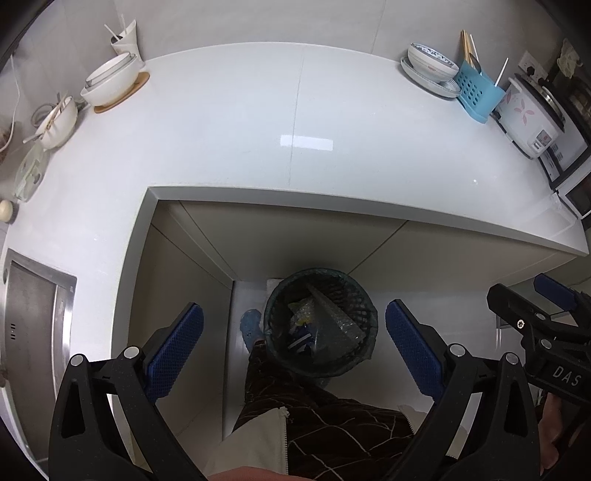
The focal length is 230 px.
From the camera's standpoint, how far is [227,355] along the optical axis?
0.92 meters

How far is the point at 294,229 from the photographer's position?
0.42 meters

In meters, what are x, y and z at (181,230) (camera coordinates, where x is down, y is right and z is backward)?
(-0.028, -0.241, -0.445)

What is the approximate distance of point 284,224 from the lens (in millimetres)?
409

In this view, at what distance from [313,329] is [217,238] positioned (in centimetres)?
41.0

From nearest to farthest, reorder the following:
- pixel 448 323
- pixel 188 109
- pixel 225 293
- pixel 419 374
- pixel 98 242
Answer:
pixel 419 374
pixel 98 242
pixel 188 109
pixel 225 293
pixel 448 323

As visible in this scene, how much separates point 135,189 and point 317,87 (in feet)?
1.23

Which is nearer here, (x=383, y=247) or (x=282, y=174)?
(x=282, y=174)

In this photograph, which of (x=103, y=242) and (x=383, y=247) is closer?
(x=103, y=242)

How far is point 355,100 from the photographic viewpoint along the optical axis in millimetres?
359

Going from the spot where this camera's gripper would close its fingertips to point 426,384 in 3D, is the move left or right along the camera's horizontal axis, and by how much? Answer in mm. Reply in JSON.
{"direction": "right", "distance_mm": 50}

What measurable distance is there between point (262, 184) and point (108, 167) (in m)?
0.29

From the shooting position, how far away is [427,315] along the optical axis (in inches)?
40.61

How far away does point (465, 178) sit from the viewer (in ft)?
1.02

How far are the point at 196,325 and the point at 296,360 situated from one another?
1.716 ft

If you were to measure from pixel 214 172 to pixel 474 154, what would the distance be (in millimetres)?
506

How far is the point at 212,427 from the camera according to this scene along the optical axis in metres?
0.65

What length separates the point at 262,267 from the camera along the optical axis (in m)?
0.72

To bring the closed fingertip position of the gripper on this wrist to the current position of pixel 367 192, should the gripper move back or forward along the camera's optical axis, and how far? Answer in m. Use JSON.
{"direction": "forward", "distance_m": 0.151}

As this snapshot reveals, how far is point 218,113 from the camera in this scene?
32.8 centimetres

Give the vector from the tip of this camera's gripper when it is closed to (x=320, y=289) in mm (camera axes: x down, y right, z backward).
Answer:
(98, 77, -514)

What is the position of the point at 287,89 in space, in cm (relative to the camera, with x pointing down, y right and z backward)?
(-28.9, -1.2, -35.9)

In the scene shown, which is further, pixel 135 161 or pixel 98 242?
pixel 135 161

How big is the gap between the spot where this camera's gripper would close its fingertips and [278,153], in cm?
23.1

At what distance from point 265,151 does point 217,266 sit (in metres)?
0.53

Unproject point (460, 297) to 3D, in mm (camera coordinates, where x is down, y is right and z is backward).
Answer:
(324, 992, -1063)

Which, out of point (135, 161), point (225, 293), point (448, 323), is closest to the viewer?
point (135, 161)
